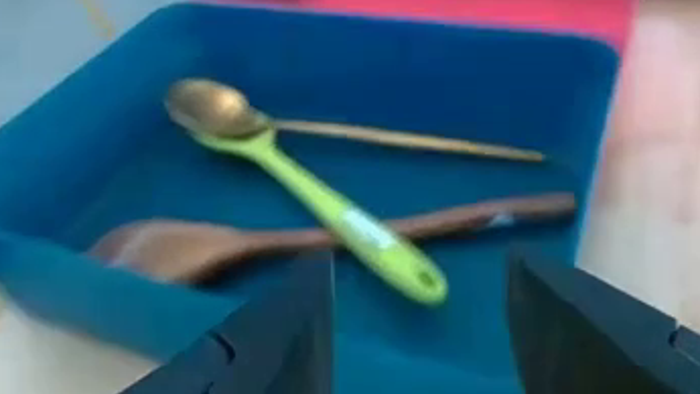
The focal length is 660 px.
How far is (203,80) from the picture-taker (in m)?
0.385

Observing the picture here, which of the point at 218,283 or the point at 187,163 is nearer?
the point at 218,283

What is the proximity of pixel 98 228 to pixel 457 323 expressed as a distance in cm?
18.6

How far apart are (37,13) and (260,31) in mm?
2762

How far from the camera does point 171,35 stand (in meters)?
0.369

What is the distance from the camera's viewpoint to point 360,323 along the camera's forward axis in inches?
10.61

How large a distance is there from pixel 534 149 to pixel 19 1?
307.0 centimetres

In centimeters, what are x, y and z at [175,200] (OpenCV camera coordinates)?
(-9.0, 0.1, 34.2)

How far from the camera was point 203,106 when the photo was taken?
0.356 meters

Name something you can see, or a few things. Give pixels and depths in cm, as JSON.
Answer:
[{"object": "wooden spoon", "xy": [305, 236], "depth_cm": 29.2}]

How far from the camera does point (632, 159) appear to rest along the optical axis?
1.059 ft

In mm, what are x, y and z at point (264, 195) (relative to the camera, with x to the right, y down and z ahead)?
(-43, -1, 332)

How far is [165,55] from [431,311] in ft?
0.692

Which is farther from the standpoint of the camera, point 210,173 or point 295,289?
point 210,173

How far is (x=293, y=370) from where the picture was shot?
0.236 feet

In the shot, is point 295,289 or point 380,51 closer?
point 295,289

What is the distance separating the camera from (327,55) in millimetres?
352

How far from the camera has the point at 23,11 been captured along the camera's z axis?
275.4 cm
